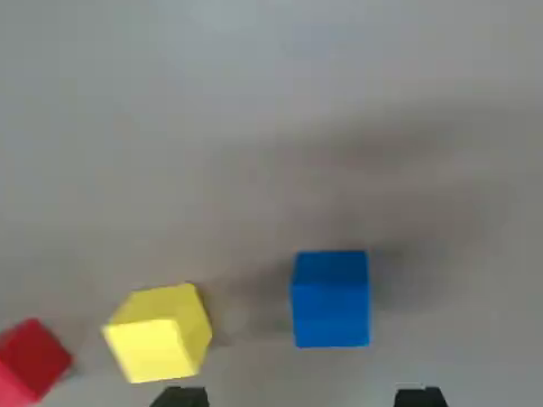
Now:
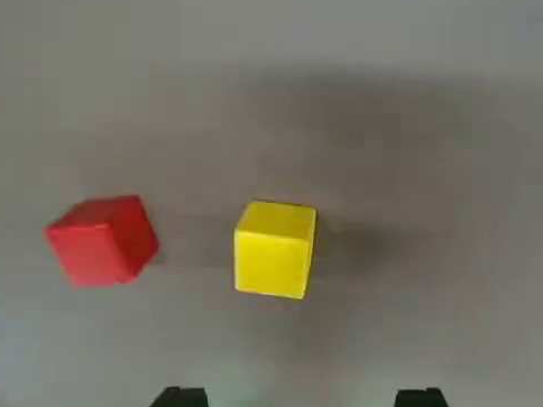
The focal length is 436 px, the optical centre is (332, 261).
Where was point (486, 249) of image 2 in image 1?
[372, 268]
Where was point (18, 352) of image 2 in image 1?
out of view
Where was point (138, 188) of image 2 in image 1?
[33, 308]
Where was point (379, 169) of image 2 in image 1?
[234, 225]
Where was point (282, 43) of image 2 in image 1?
[96, 142]
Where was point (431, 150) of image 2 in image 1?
[272, 192]
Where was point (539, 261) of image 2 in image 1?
[431, 265]
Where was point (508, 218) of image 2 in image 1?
[378, 232]
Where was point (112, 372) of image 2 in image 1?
out of view
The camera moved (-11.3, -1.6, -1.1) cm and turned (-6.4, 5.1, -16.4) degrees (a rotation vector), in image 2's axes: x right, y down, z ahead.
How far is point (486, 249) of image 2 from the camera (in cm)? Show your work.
In image 1: (372, 268)
Lens distortion: small
Without the rotation = (372, 268) rotated by (6.4, -5.1, 16.4) degrees = (337, 225)
Disparity in x = 337 - 486 = -149 px
Pixels from centre = 337 - 332 = 5 px
Depth = (focal length × move right - pixels from centre × move ahead) / disparity = (436 × (-11.3) - 5 × (-1.1)) / (-149) = (-4926.8 - (-5.5)) / (-149) = -4921.3 / (-149) = 33.0 cm
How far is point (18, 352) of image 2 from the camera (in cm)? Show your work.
In image 1: out of view, so can't triangulate
Estimated depth ≈ 43.1 cm
